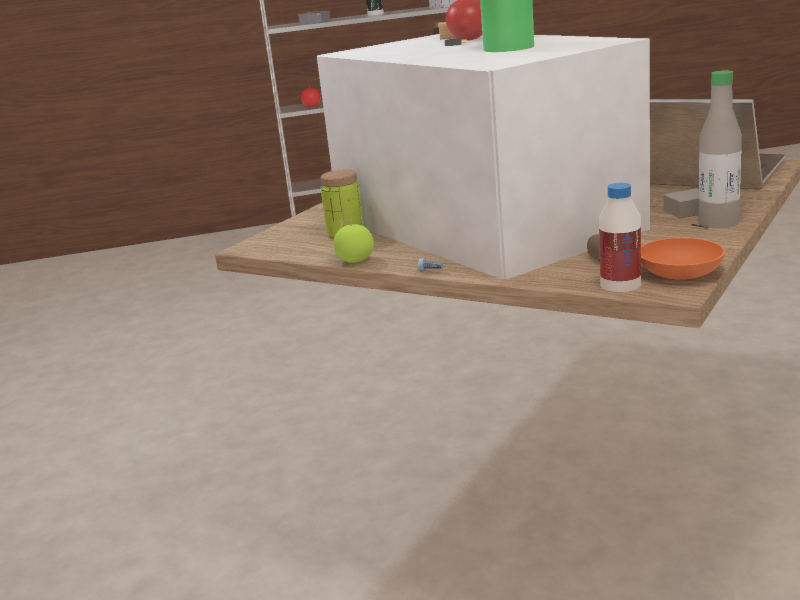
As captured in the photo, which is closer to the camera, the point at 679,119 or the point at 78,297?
the point at 679,119

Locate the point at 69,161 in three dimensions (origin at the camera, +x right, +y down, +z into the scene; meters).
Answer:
(-1.352, -0.566, 3.779)

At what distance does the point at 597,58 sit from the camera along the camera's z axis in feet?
4.248

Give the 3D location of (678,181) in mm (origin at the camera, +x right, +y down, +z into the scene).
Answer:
(497, -212, 1649)

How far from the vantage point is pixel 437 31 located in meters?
3.263

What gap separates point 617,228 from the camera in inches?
46.78

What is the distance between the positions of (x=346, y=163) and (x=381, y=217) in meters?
0.125

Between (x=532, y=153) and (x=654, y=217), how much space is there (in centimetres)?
33.0

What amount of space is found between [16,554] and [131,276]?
5.788 ft

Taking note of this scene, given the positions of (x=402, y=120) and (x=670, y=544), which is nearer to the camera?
(x=402, y=120)

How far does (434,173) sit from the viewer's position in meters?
1.375

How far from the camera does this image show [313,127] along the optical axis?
154.43 inches

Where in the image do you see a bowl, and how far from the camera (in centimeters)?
[681,256], 129.3 centimeters

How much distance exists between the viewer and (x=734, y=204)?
1.405 metres

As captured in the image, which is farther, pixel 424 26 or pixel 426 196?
pixel 424 26

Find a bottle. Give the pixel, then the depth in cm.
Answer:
(720,158), 137.6 cm

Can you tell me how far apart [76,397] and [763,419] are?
5.902ft

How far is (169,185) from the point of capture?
153.12 inches

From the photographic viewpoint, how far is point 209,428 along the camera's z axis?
91.94 inches
